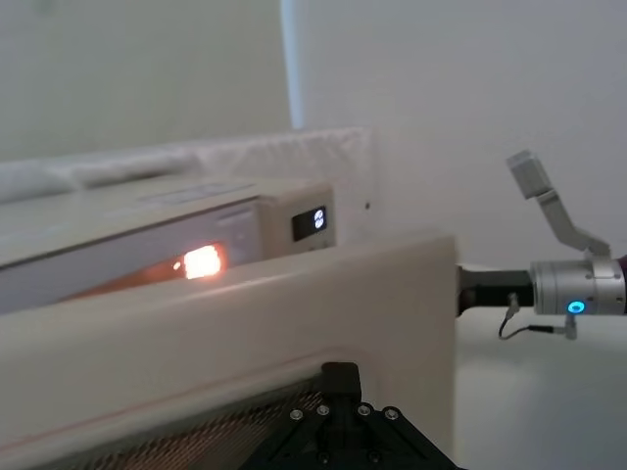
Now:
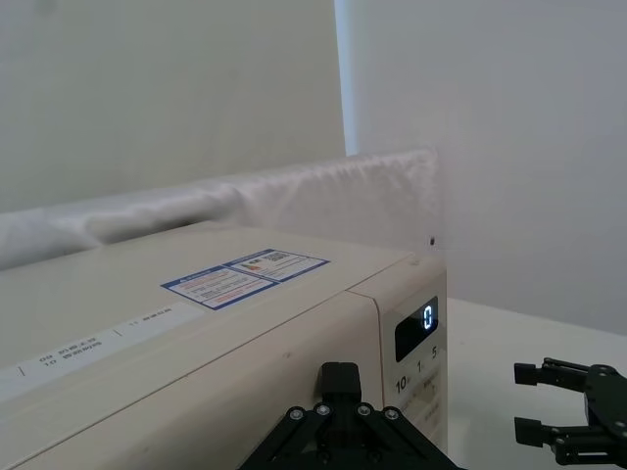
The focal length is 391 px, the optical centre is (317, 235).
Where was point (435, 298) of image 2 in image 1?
[324, 206]
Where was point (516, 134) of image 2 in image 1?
[432, 113]
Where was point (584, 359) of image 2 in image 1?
hidden
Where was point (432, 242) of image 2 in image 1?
[367, 206]
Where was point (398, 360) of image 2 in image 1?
[295, 241]
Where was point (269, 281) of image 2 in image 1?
[212, 194]
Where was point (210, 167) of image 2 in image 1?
[170, 138]
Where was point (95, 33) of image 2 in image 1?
[68, 19]
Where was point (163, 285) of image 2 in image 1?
[140, 200]
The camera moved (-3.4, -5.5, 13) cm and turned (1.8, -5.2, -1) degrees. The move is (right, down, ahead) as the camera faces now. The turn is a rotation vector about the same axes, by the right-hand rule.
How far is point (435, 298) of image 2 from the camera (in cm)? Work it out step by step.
In image 1: (324, 206)
Lens distortion: small
Without the rotation = (324, 206) rotated by (-1.8, 5.2, 1) degrees = (360, 219)
Shift in y = 219 - 298 = -79 px
Pixels from centre = 219 - 235 = -16 px
Depth = (focal length * move down - pixels from centre * move ahead) / shift = (391 * (-5.5) - (-16) * 13) / (-79) = (-2150.5 - (-208)) / (-79) = -1942.5 / (-79) = 24.6 cm
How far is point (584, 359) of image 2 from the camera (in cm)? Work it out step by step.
In image 1: hidden, so can't triangulate
Estimated depth ≈ 53.1 cm
